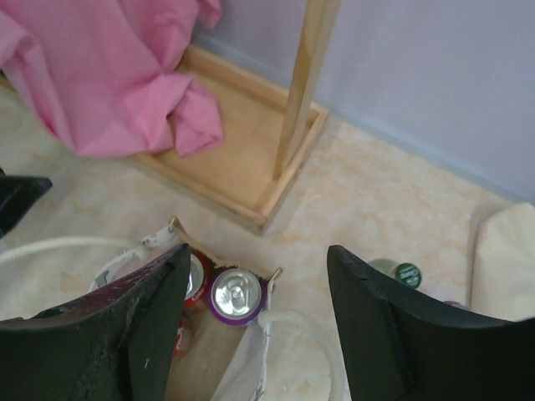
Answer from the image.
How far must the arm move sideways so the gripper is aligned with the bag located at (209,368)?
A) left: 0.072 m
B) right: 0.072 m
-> A
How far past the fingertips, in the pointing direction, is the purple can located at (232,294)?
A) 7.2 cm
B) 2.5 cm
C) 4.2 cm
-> A
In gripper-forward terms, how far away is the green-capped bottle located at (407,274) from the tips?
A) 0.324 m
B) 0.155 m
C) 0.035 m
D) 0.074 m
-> D
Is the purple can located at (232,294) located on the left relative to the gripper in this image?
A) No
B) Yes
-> B
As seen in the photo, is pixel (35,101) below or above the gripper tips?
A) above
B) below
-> A
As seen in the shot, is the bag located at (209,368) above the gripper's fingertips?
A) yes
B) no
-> B
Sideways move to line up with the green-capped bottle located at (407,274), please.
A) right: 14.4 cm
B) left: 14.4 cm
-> A
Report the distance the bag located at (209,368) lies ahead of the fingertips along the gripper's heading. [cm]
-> 2.9 cm
